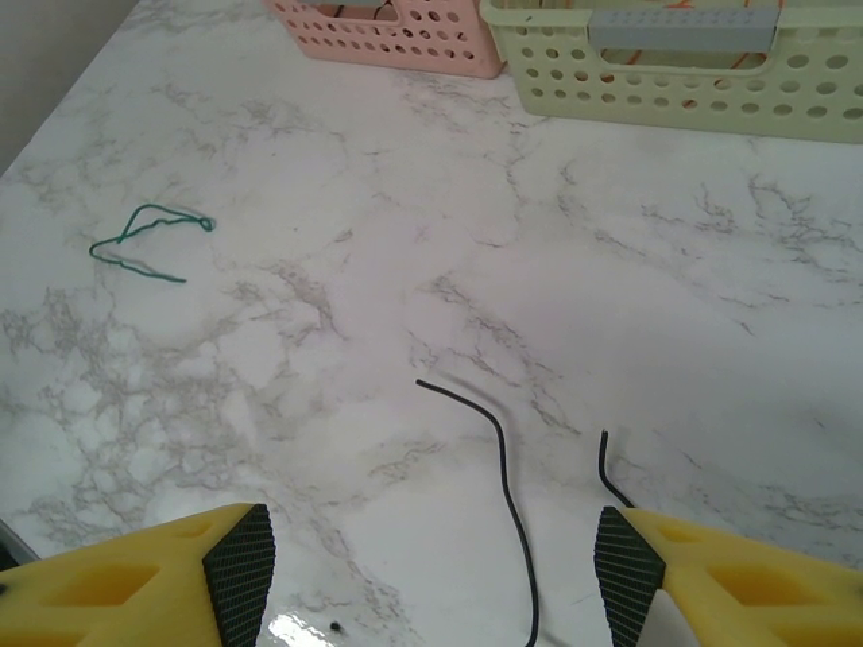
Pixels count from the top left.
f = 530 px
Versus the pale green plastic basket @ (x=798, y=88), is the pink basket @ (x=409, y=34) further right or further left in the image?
left
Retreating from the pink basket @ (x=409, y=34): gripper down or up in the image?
down
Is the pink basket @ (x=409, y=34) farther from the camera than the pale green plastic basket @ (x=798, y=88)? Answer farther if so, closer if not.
farther
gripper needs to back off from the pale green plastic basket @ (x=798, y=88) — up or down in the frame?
down
